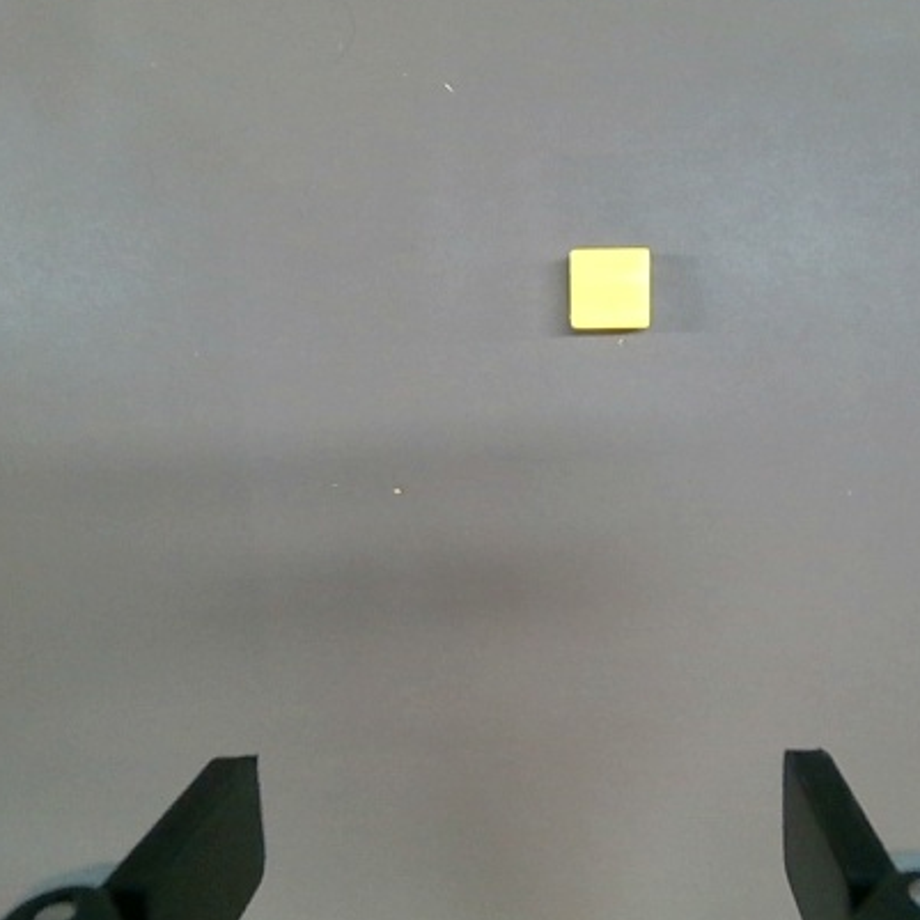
In the wrist camera, up or down from the end effector centerline, how far is the yellow block? Measure in centimeters. In the eye-in-hand camera, the up/down gap between the gripper's aim and the yellow block is 11.9 cm up.
Along the approach axis only, how far from the fingertips to the yellow block? Measure in centimeters. The forward offset of the yellow block from the gripper's fingertips along the tool axis is 40.2 cm.
Is the yellow block leftward or rightward of the gripper? The side of the gripper that the yellow block is on is the right.
